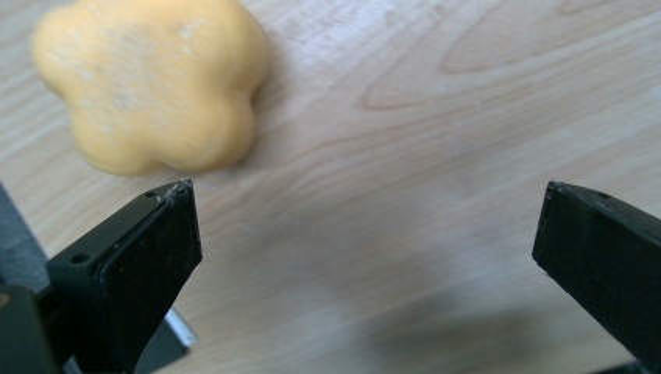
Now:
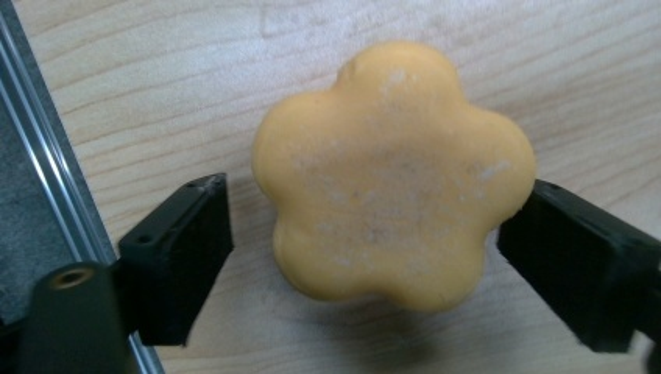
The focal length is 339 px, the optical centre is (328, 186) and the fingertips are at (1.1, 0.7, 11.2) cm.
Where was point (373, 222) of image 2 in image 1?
[117, 90]
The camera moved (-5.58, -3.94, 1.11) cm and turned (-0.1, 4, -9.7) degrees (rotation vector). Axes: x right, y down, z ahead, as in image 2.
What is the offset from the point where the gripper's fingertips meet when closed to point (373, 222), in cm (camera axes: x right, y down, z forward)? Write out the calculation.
In image 1: (117, 90)
Lens distortion: small
Corrected for the turn = (117, 90) rotated by (0.1, -4, 9.7) degrees = (103, 47)
Shift in x = 103 - 373 = -270 px
Pixels from centre = 103 - 328 = -225 px
Depth = (focal length · move right - pixels from centre · move ahead) / shift = (339 · (-5.58) - (-225) · 1.11) / (-270) = (-1891.62 - (-249.75)) / (-270) = -1641.87 / (-270) = 6.1 cm
Right of the camera = (x - centre x) · depth / focal length = (373 - 328) · 6.1 / 339 = 0.8 cm
Down from the camera = (y - centre y) · depth / focal length = (222 - 186) · 6.1 / 339 = 0.6 cm
Offset = (right, down, depth) - fingertips = (0.8, 0.6, 6.1) - (1.1, 0.7, 11.2) = (-0.3, -0.1, -5.1) cm
Between the fingers? maybe
